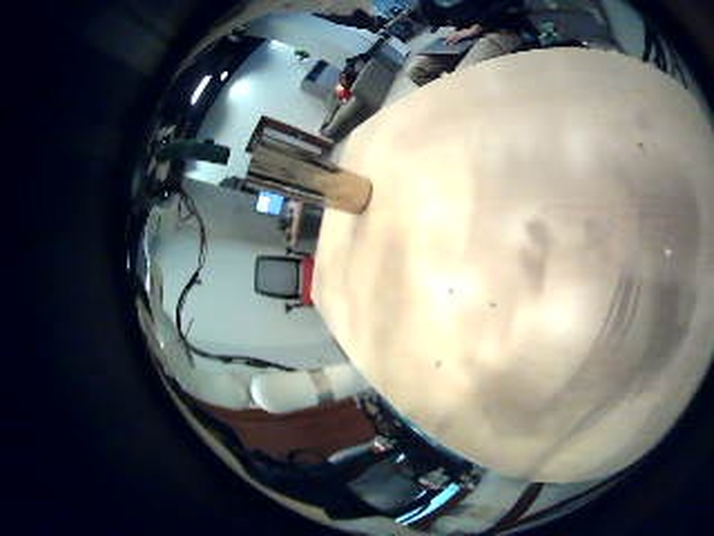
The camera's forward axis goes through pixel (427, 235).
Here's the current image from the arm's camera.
Question: Could you tell me how far apart the point at (351,376) and the point at (311,179) really are (cm)? No need to be exact.
Answer: 48

Question: what's the real distance the point at (485,353) to the point at (556,182)
I need it in cm. No need to be exact.
Answer: 21

Question: Which is the closer of the two, the point at (351,376) or the point at (485,353)?
Answer: point at (485,353)

Question: Where along the depth axis is the point at (375,369), counting from the camera (cm)? No need to be exact.
Answer: 28

Question: Am I right that the point at (547,269) is closer to the camera than the point at (311,179), or not?
Answer: yep

Question: How much distance separates the camera from the point at (556,182) (cm)? No need to be exact.
Answer: 15

Question: Give the depth of the point at (411,141) relative to the camera. I need it in cm. No need to be exact.
Answer: 33

Question: Estimate the distance that separates the point at (375,369) and the point at (547,269). I need it in cm. No need to be exact.
Answer: 36

